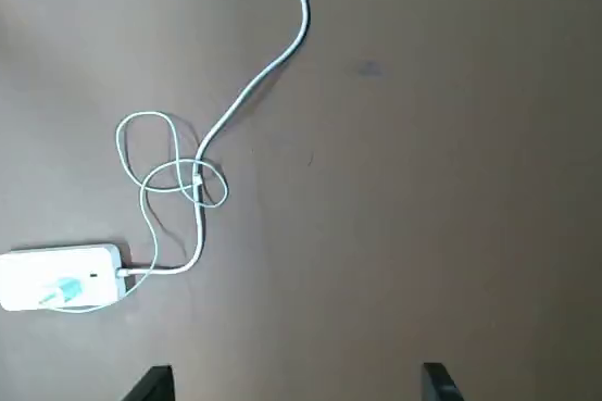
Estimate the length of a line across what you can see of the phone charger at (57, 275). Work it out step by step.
True span ≈ 9.0 cm
Opposite edges: (56, 248), (60, 307)
Span in pixels = √((60 - 56)² + (307 - 248)²) = 59 px
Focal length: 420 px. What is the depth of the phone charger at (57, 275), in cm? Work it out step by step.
Depth = focal length · true span / span in pixels = 420 · 9.0 / 59 = 64.1 cm
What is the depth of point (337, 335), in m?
0.660
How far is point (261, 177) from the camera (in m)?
0.618
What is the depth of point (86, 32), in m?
0.585
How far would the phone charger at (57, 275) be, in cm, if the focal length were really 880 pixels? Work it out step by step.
Depth = focal length · true span / span in pixels = 880 · 9.0 / 59 = 134.2 cm
